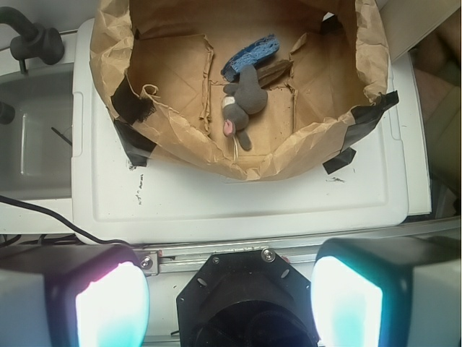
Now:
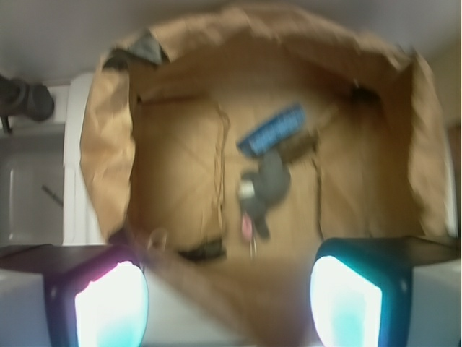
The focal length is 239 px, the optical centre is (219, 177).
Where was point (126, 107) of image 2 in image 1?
[127, 12]
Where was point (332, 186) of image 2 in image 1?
[304, 104]
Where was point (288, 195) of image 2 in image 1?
[266, 111]
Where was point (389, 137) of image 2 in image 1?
[350, 56]
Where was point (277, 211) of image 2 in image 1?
[256, 125]
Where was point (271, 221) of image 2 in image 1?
[252, 133]
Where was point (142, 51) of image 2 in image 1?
out of view
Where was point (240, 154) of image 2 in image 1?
[224, 78]
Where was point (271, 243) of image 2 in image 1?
[252, 150]
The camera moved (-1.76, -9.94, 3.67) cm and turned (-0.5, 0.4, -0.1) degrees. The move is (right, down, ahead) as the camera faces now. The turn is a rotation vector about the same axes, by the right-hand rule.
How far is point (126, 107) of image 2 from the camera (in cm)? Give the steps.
Match in image 1: (127, 12)
Lens distortion: too large to triangulate
Depth by eye ≈ 16.1 cm
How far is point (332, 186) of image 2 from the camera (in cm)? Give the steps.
Match in image 1: (304, 104)
Lens distortion: small
Corrected for the turn = (304, 104) rotated by (0.5, -0.4, 0.1) degrees = (302, 102)
Parallax in y = 102 − 186 = -84 px
Pixels from centre = 102 − 177 = -75 px
Depth = (focal length × move down − pixels from centre × move ahead) / parallax = (239 × (-9.94) − (-75) × 3.67) / (-84) = (-2375.66 − (-275.25)) / (-84) = -2100.41 / (-84) = 25.0 cm
